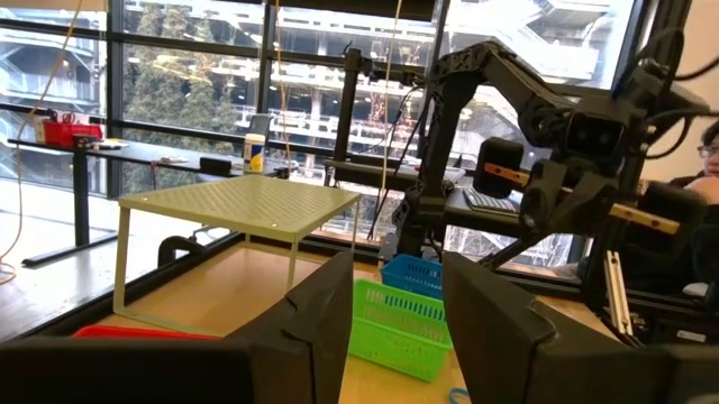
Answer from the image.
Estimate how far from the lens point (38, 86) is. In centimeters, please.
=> Close to 331.8 centimeters.
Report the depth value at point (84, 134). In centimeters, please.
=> It's about 224.9 centimeters away.
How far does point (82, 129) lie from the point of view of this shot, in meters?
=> Somewhere near 2.247 meters.
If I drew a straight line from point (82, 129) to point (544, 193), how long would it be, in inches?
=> Estimated: 108.2 inches.
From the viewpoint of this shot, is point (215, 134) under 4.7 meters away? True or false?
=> true
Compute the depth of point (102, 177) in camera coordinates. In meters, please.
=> Depth: 3.154 meters.
